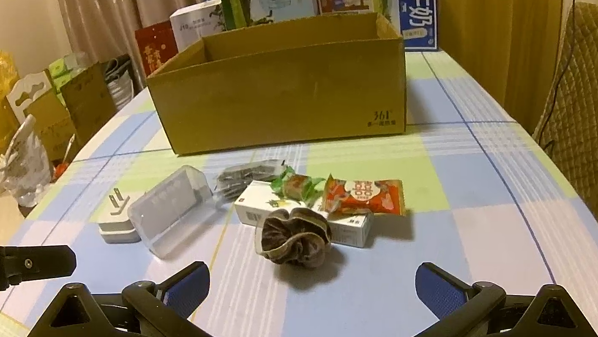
I'm about to grab the red snack packet seen at (342, 196). How wide is it (cm)?
Answer: 2.8 cm
Which has the lower depth value, the cardboard box seen at (329, 76) or the red snack packet seen at (342, 196)?
Answer: the red snack packet
How much distance separates the camera from the white carton seen at (192, 23) (cm)?
Answer: 62.9 cm
